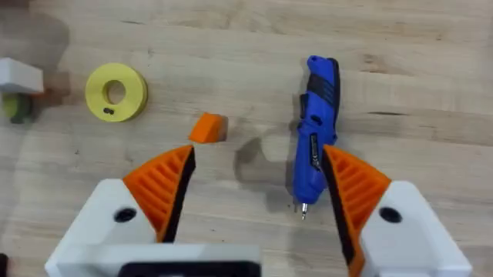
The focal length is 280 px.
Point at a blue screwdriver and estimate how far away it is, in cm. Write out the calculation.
Pixel: (320, 98)
Opposite edges: (311, 204), (323, 57)
Span in pixels = √((323 − 311)² + (204 − 57)²) = 147 px
Actual span ≈ 19.7 cm
Depth = focal length × actual span / span in pixels = 280 × 19.7 / 147 = 37.5 cm
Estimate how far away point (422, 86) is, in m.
0.40
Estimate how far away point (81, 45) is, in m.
0.43
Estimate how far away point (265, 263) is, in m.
0.41
